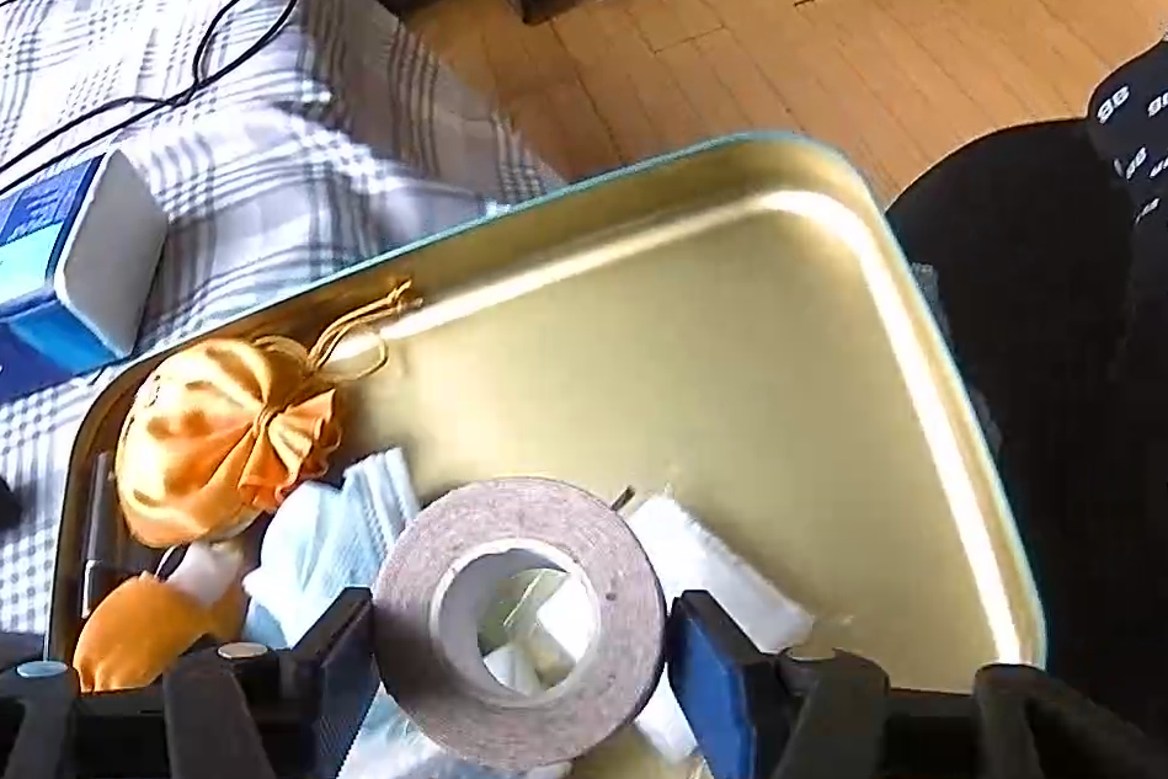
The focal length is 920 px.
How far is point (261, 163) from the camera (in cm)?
45.5
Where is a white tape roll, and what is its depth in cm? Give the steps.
Position in the image: (479, 535)
Edge pixels: (398, 701), (637, 542)
Apparent size = sqrt((637 - 398)^2 + (701 - 542)^2) = 287 px
Actual size ≈ 4.2 cm
Distance from the camera = focal length * actual size / apparent size = 920 * 4.2 / 287 = 13.5 cm
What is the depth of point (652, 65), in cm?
101.9
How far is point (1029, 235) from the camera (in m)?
0.397
